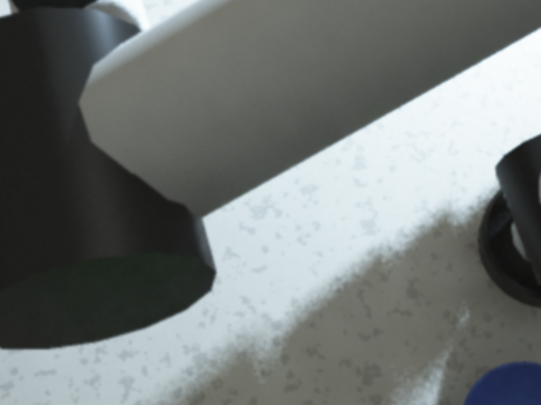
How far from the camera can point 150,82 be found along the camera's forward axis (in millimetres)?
342

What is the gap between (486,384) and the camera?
0.798 m

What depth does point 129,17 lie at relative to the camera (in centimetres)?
77.4

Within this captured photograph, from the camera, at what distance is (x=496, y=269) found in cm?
82.8
